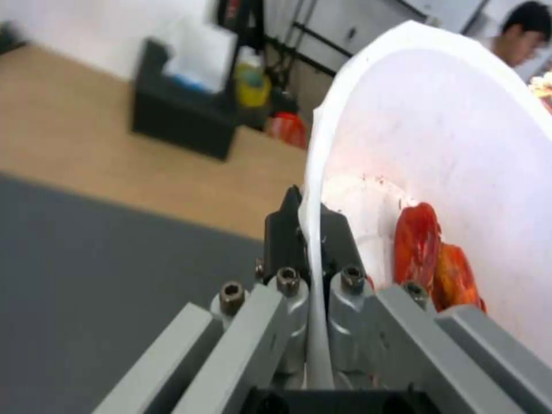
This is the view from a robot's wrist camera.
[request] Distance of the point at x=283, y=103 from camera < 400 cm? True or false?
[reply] True.
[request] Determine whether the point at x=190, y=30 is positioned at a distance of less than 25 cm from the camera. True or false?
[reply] False.
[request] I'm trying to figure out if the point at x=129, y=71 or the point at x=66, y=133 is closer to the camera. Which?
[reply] The point at x=66, y=133.
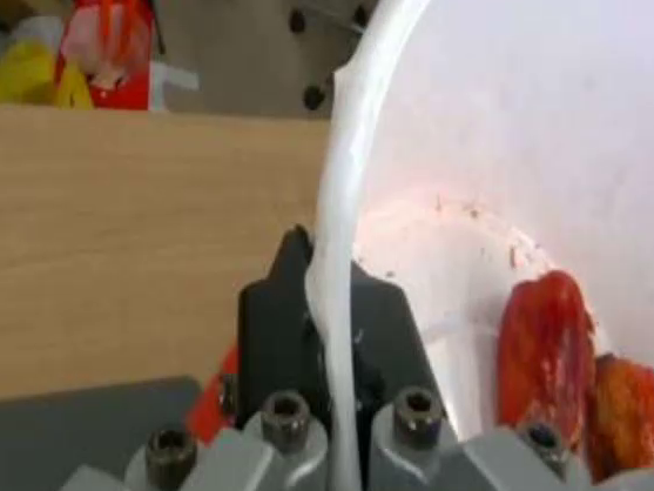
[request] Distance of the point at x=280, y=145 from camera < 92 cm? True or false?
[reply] True.
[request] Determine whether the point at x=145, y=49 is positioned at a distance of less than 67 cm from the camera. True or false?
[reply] False.
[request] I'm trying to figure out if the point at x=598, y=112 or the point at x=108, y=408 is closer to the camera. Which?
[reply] The point at x=598, y=112.
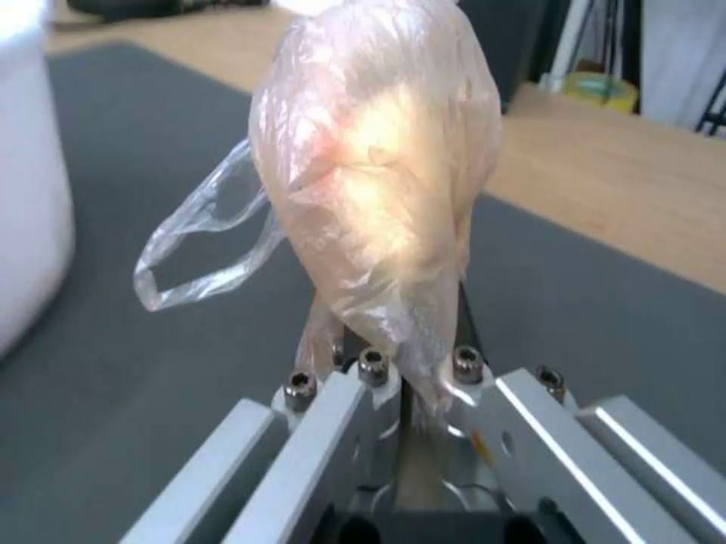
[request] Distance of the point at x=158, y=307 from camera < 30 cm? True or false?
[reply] True.
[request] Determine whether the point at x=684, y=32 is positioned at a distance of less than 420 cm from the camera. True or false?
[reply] True.
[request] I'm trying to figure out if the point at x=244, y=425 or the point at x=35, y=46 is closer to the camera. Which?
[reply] The point at x=244, y=425.
